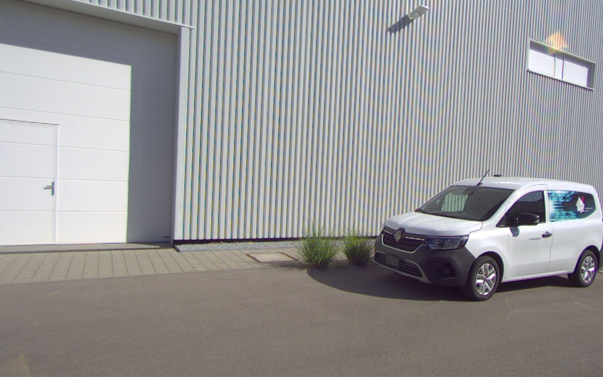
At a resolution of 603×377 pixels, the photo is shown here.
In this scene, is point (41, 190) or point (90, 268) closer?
point (90, 268)

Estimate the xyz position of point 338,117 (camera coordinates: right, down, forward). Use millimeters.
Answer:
(932, -1725, 9853)

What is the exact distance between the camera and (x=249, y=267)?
6604mm

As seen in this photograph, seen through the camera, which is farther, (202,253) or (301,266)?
(202,253)

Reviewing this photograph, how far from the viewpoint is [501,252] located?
5.54m

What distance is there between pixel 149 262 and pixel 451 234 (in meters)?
4.81

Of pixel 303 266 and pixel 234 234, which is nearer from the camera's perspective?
pixel 303 266

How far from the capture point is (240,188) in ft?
28.7

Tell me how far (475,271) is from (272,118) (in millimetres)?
5500

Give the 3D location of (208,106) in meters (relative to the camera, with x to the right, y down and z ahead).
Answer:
(-1.97, -1.67, 8.38)

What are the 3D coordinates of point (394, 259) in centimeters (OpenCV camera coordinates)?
(138, 100, 567)

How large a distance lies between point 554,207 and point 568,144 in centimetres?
1059

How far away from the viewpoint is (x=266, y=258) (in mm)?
7353

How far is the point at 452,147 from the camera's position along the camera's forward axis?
38.6 ft

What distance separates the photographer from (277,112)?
9.10 meters

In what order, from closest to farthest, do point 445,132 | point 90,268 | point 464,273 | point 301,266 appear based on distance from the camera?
point 464,273
point 90,268
point 301,266
point 445,132

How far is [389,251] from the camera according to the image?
579 cm

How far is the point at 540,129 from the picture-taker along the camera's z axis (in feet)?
45.3

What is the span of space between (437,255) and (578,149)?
1358 cm

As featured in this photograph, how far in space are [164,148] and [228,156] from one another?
4.58 ft

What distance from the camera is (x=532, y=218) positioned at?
5.65 metres

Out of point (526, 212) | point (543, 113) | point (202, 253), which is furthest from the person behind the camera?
point (543, 113)

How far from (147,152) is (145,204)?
3.50 ft
